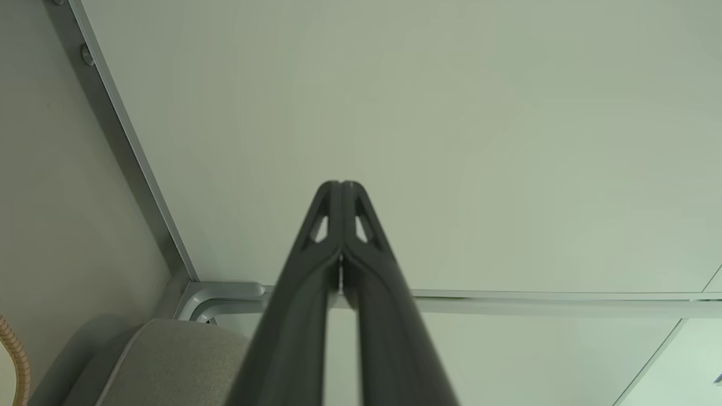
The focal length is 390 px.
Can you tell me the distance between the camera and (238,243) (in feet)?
2.62

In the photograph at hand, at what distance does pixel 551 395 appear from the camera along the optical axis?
1121 mm

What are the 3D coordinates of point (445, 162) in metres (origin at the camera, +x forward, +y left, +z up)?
(0.656, -0.144, 0.071)

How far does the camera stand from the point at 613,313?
846 millimetres

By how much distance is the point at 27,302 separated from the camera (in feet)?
1.67

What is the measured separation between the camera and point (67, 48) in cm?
55.7

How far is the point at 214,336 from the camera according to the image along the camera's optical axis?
655 millimetres

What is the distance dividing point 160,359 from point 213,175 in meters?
0.32

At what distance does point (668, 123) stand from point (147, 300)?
1.00 metres

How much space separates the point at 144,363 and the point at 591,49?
0.80 m

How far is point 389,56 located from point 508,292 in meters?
0.59

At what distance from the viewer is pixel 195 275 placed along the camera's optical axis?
87.1cm

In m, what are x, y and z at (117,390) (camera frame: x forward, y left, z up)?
(0.553, 0.361, -0.281)

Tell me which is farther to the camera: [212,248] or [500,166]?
[212,248]

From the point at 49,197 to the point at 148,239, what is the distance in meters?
0.28

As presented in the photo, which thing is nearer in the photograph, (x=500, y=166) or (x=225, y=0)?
(x=225, y=0)

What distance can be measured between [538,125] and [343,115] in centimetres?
29.9

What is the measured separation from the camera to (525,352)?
99.8 centimetres

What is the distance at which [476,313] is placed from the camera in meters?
0.91

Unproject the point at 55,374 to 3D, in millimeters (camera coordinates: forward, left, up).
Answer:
(563, 473, -270)

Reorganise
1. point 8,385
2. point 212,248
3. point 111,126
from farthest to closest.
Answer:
point 212,248 → point 111,126 → point 8,385

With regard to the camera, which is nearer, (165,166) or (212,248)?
(165,166)

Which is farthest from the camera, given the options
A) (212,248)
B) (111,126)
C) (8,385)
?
(212,248)
